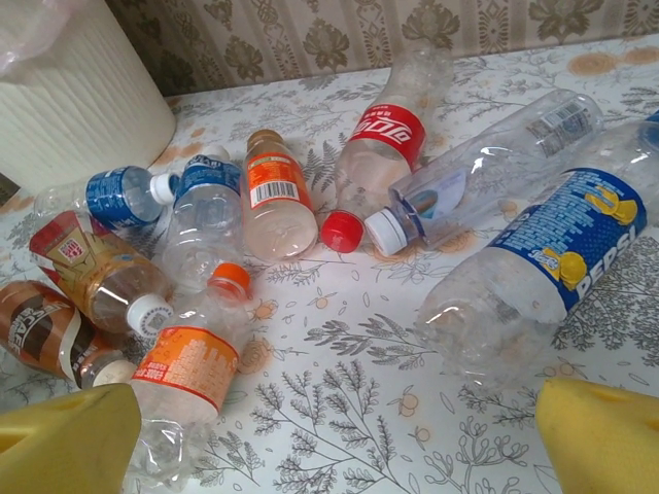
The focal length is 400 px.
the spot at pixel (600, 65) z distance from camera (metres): 0.376
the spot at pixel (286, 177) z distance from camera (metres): 0.328
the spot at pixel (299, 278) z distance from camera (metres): 0.329
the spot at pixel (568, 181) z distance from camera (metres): 0.233
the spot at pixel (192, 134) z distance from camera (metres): 0.551
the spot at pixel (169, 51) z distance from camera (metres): 0.643
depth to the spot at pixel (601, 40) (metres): 0.430
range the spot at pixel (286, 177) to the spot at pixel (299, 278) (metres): 0.083
